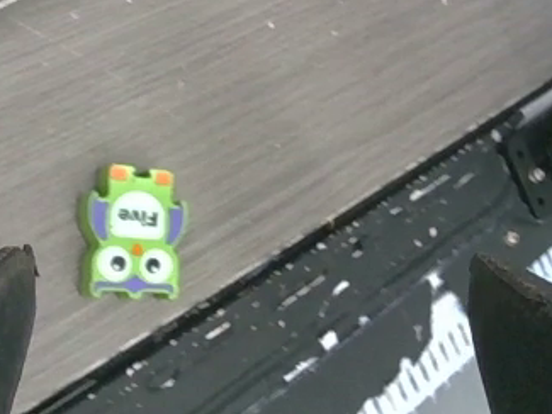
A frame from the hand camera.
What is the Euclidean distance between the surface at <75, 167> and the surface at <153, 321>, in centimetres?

9.4 cm

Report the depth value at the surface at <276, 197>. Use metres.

0.452 m

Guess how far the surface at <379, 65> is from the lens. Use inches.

19.9 in

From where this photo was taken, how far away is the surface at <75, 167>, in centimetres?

38.8 cm

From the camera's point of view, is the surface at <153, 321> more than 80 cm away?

no

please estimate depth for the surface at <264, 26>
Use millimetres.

458 mm

